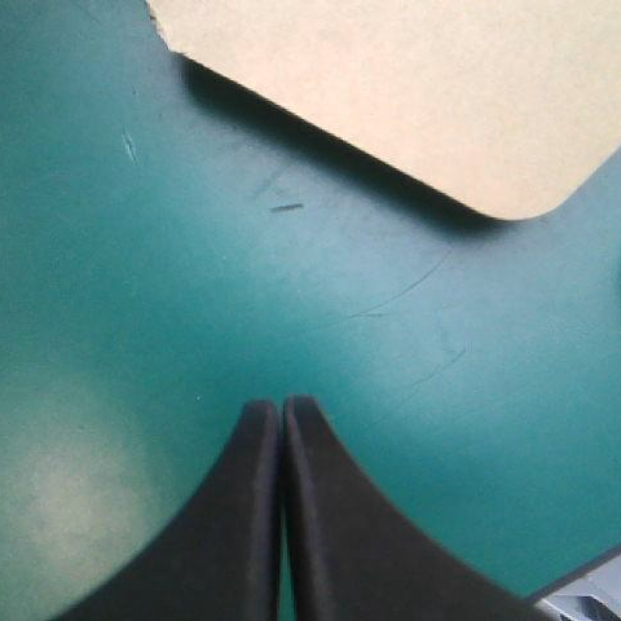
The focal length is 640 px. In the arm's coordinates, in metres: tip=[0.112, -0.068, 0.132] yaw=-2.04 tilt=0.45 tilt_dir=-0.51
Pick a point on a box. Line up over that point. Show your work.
Box: at (419, 91)
Going straight down, the gripper lands at: (273, 407)
Error right in the image ≈ 0.044 m
Error up in the image ≈ 0.090 m
Image right, in the arm's axes = (cos(yaw), sin(yaw)) = (cos(-2.04), sin(-2.04)) = (-0.452, -0.892)
Image up, in the arm's axes = (-sin(yaw), cos(yaw)) = (0.892, -0.452)
Move = error right * image right + error up * image up = 0.044 * (-0.452, -0.892) + 0.090 * (0.892, -0.452) = (0.060, -0.080) m
New position = tip + move = (0.112, -0.068) + (0.060, -0.080) = (0.172, -0.148) m
Length of the move = sqrt(0.060^2 + (-0.080)^2) = 0.100 m
Lined up already (within 0.02 m)? 0.100 >= 0.02, so no
